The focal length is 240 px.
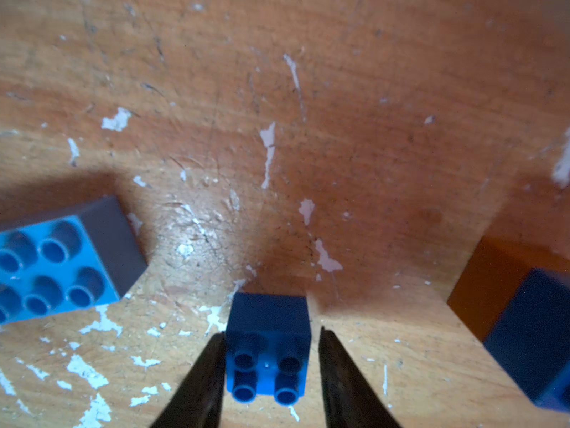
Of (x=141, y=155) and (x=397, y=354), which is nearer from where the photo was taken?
(x=141, y=155)

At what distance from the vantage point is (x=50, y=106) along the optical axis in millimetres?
76

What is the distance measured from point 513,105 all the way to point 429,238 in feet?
0.16

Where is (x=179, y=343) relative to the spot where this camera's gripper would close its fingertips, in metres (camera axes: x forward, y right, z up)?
(0.018, -0.047, -0.009)

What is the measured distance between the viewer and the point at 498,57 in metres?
0.08

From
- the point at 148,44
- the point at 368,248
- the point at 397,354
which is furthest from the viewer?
the point at 397,354

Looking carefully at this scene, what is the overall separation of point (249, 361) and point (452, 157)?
0.10 m

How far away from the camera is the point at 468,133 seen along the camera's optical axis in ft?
0.28

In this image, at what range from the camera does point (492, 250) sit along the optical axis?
9.2 cm

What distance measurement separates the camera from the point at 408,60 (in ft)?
0.25

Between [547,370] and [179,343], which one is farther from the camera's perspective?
[179,343]

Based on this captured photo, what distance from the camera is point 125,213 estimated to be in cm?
9.1

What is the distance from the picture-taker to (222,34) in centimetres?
7.1

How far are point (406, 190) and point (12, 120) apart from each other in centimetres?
14.2

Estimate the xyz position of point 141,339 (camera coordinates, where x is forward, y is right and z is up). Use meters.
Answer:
(0.113, -0.069, -0.056)

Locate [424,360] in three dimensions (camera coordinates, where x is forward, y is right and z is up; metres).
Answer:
(0.121, 0.067, -0.066)

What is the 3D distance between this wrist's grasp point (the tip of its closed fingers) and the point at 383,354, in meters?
0.06

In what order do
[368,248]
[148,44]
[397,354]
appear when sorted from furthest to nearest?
[397,354] > [368,248] > [148,44]

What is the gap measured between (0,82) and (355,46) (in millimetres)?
116

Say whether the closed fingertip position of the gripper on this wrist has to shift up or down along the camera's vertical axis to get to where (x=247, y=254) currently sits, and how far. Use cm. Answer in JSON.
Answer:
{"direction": "up", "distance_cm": 3.3}

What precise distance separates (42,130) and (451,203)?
15.0 centimetres

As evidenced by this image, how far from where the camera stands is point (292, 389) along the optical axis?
8.8cm

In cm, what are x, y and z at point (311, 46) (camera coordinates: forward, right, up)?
(7.3, 0.8, 4.8)

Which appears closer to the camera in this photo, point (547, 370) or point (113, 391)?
point (547, 370)

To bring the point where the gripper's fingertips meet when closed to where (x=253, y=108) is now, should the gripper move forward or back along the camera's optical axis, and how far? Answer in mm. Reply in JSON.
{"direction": "back", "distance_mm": 17}

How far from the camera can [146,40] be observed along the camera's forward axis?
0.07 meters
